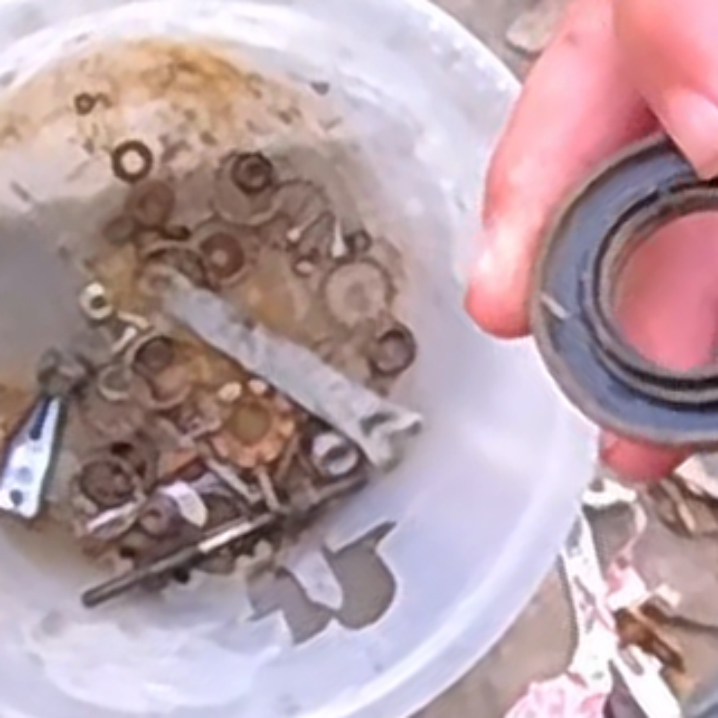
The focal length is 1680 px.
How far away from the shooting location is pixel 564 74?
0.24m

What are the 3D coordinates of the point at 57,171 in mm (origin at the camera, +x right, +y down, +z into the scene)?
(-132, -82, 727)

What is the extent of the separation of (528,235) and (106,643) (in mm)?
549

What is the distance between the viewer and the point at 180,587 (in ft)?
2.56

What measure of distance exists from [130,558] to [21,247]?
0.15m

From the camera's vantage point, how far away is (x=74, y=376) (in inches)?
29.51

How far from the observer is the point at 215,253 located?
753 millimetres

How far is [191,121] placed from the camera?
2.419 feet

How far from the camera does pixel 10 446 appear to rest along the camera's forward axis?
0.75 m

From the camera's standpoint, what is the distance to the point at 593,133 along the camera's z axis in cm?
23.6

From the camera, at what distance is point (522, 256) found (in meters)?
0.23

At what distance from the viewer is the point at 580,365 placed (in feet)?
0.75

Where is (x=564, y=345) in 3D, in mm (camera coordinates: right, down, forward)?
(28, -2, 229)

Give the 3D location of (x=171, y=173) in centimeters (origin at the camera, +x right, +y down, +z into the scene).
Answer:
(-8.4, -8.3, 74.1)

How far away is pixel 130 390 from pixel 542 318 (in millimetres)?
544
